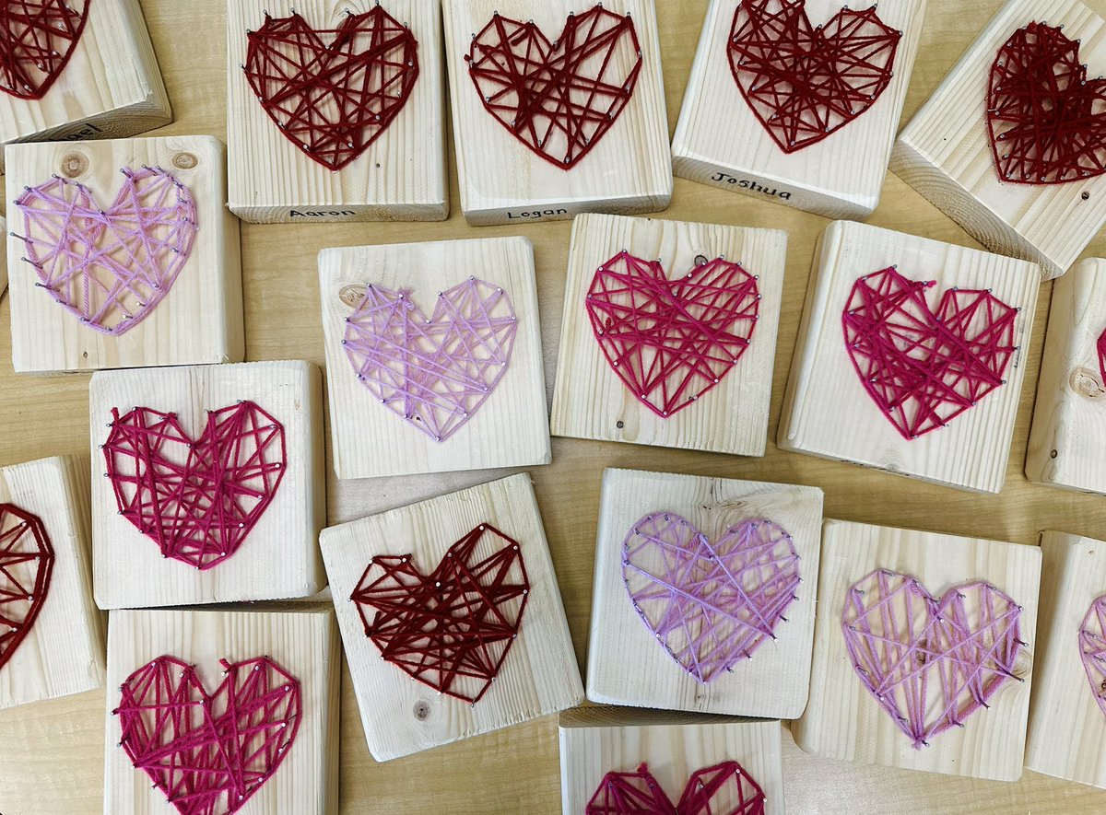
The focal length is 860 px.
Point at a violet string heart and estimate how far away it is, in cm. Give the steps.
Pixel: (109, 247)
Opposite edges: (24, 258), (194, 233)
Apparent size = sqrt((194 - 24)^2 + (258 - 233)^2) = 172 px
Physical size ≈ 11.1 cm
Depth = focal length * physical size / apparent size = 860 * 11.1 / 172 = 55.5 cm
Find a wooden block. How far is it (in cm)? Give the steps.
Pixel: (427, 545)
Opposite edges: (447, 494), (458, 740)
Apparent size = sqrt((458 - 447)^2 + (740 - 494)^2) = 246 px
Physical size ≈ 15.3 cm
Depth = focal length * physical size / apparent size = 860 * 15.3 / 246 = 53.5 cm
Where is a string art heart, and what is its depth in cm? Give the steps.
Pixel: (195, 478)
Opposite edges: (110, 478), (282, 476)
Apparent size = sqrt((282 - 110)^2 + (478 - 476)^2) = 172 px
Physical size ≈ 10.8 cm
Depth = focal length * physical size / apparent size = 860 * 10.8 / 172 = 54.0 cm
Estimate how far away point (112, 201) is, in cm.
55.7
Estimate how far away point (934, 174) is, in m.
0.57
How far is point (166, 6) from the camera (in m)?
0.60
